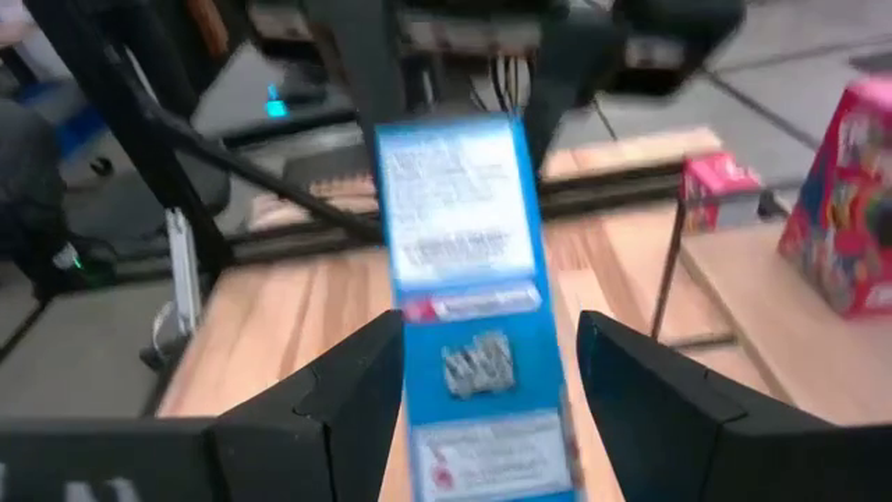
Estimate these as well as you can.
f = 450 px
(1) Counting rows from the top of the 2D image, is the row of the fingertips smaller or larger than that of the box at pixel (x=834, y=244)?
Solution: larger
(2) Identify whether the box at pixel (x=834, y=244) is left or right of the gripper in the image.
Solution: right
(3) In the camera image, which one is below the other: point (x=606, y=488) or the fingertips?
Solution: point (x=606, y=488)
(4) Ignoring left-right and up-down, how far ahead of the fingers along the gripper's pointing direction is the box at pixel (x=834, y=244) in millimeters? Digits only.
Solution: 165
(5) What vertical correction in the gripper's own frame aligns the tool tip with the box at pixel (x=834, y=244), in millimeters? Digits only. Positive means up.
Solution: -35
